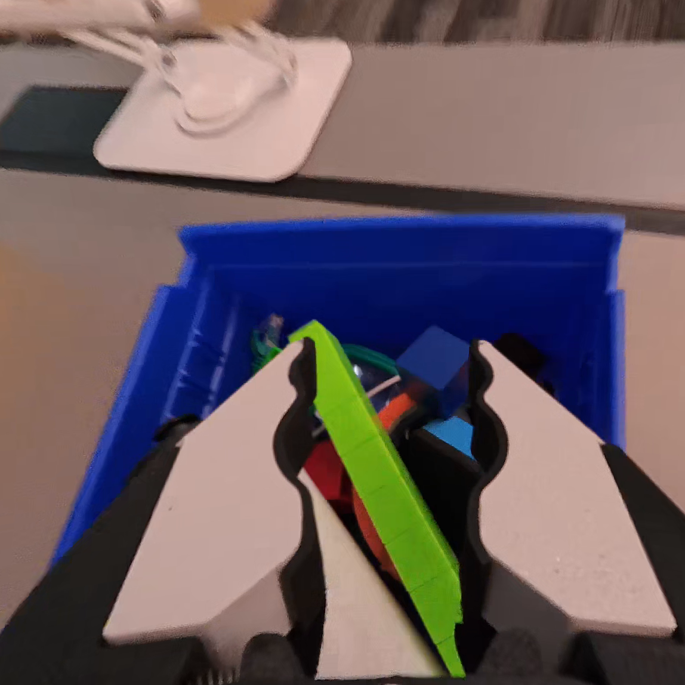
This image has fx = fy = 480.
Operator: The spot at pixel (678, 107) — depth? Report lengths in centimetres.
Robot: 33.0
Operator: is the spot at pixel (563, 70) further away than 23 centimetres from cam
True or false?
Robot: true
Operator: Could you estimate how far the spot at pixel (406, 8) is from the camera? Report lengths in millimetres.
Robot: 1752
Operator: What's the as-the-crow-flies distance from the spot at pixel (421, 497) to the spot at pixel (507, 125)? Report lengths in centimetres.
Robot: 30.3
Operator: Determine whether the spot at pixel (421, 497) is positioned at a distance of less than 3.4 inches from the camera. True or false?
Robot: false
